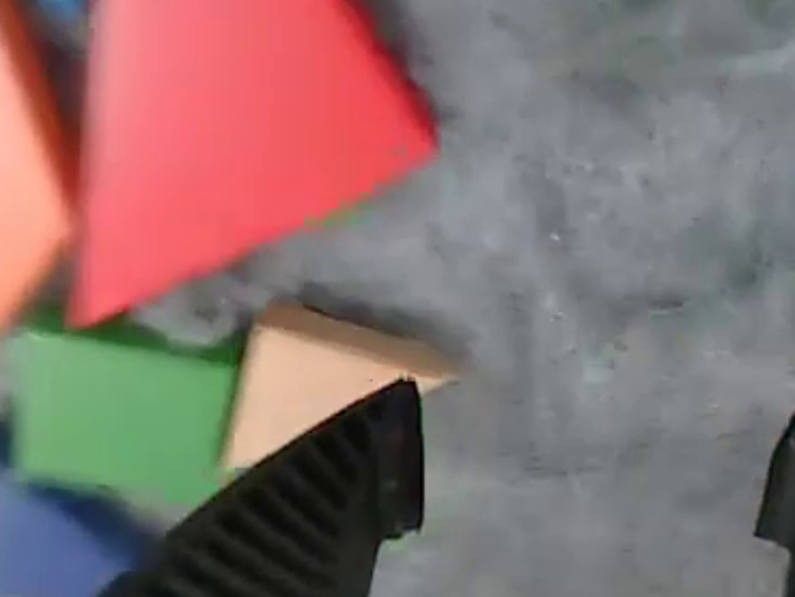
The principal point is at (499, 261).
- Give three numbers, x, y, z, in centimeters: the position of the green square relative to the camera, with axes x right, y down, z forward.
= (-6.7, 2.7, 17.4)
